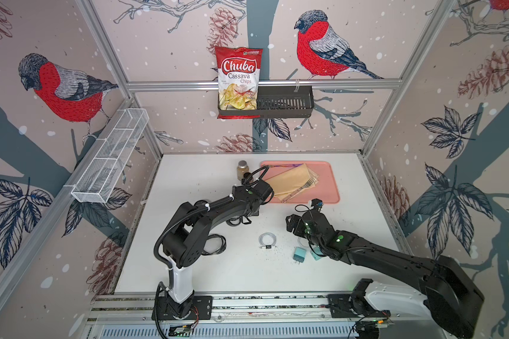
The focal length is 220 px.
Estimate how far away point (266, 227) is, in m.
0.945
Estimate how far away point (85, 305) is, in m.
0.751
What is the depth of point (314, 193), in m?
1.060
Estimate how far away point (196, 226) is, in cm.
49.3
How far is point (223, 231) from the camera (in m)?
0.920
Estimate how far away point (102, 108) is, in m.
0.826
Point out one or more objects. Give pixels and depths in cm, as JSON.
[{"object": "white wire mesh shelf", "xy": [95, 185], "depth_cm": 70.1}, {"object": "pink handled fork", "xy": [313, 180], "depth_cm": 107.6}, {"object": "aluminium frame rail", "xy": [132, 86], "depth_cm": 93.1}, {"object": "Chuba cassava chips bag", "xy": [238, 74], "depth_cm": 83.9}]
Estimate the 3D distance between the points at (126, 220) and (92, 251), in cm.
20.7
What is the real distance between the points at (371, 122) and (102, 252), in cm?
135.4
